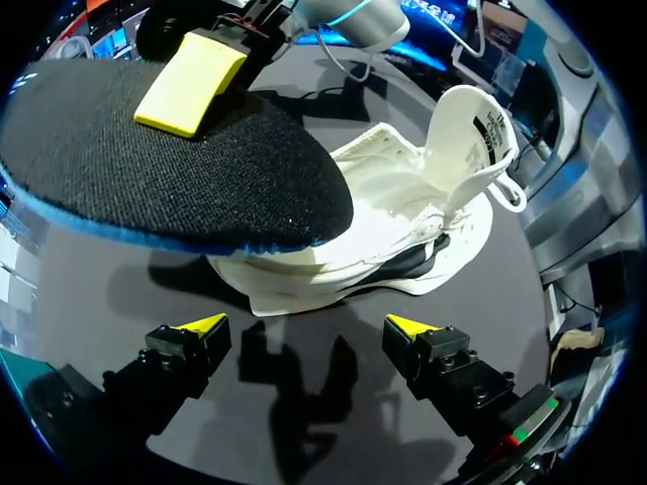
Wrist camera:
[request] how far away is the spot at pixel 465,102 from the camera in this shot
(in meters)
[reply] 0.078
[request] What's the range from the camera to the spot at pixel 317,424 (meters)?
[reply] 0.136
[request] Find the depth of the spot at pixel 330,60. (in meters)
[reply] 0.479
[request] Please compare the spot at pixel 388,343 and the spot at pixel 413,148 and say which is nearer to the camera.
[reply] spot at pixel 388,343
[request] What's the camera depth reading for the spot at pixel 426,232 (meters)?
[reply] 0.106
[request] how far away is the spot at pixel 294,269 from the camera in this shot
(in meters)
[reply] 0.110
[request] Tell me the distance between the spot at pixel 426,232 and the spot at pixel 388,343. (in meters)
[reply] 0.063
